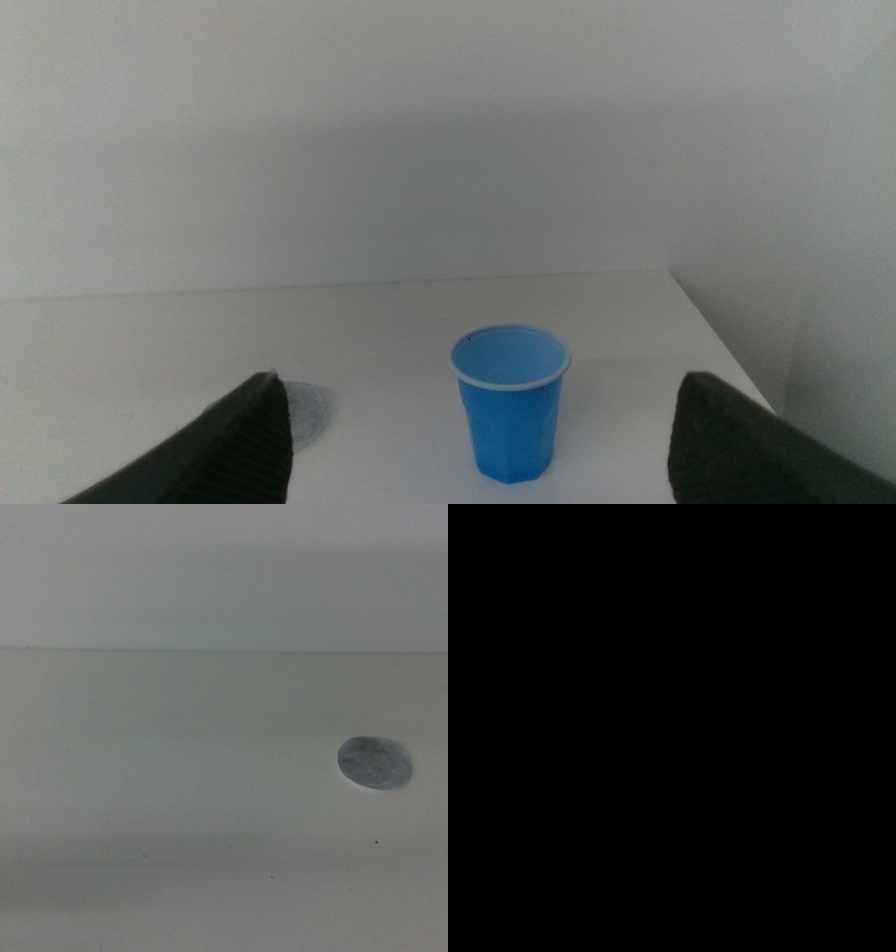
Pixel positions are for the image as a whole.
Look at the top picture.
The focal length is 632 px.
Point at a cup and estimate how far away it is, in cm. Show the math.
Pixel: (514, 421)
Edges: (502, 326), (538, 475)
Apparent size = √((538 - 502)² + (475 - 326)²) = 153 px
True size ≈ 9.2 cm
Distance from the camera = focal length · true size / apparent size = 632 · 9.2 / 153 = 38.0 cm
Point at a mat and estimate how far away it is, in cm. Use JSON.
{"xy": [305, 410], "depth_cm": 45.2}
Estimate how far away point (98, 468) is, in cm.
40.7
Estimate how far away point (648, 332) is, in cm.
54.9
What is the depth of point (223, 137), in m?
0.604
